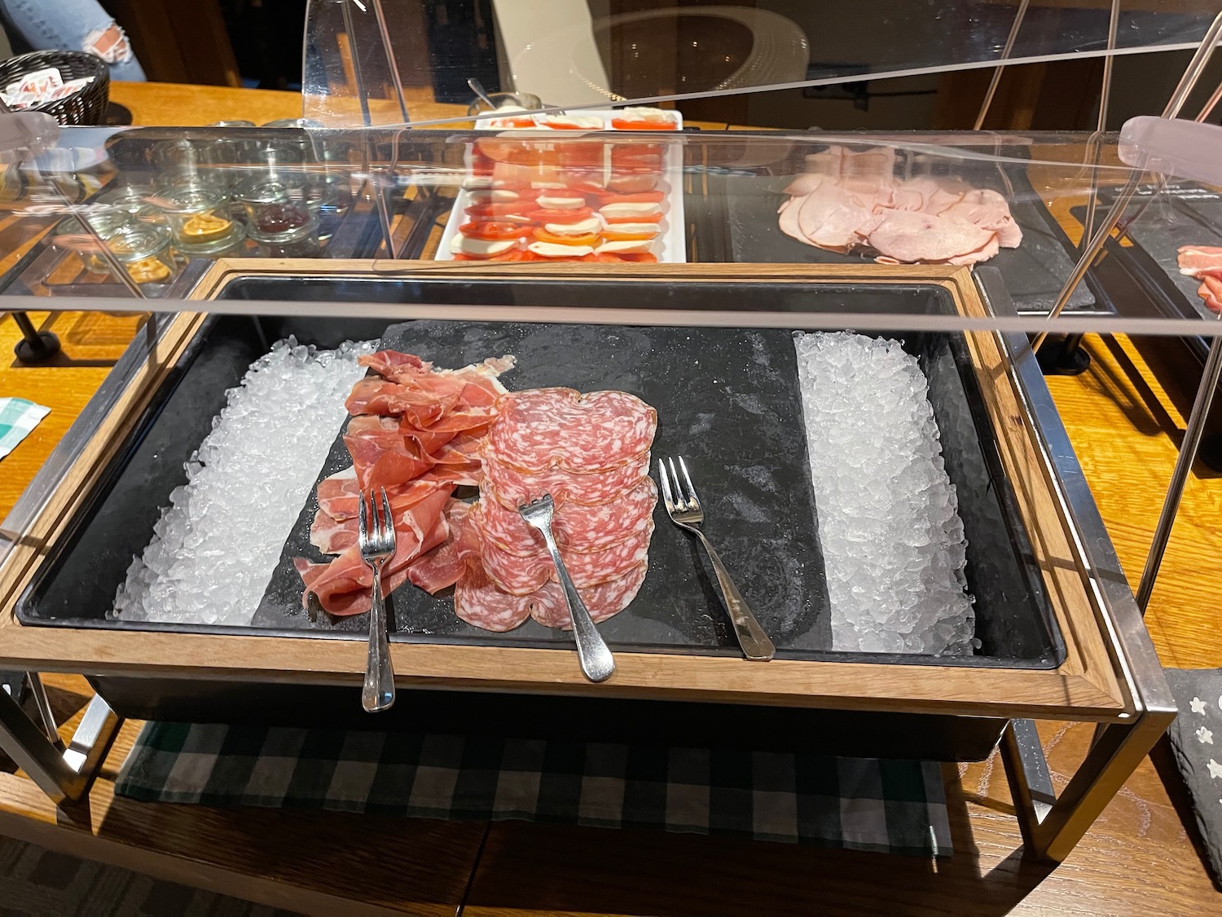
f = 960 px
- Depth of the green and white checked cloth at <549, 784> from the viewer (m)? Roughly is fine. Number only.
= 0.58
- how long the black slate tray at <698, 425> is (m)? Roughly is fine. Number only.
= 0.34
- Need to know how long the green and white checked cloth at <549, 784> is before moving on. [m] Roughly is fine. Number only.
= 0.49
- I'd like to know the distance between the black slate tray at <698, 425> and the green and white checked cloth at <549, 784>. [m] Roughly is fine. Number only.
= 0.26
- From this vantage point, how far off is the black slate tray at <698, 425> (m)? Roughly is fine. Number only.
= 0.68
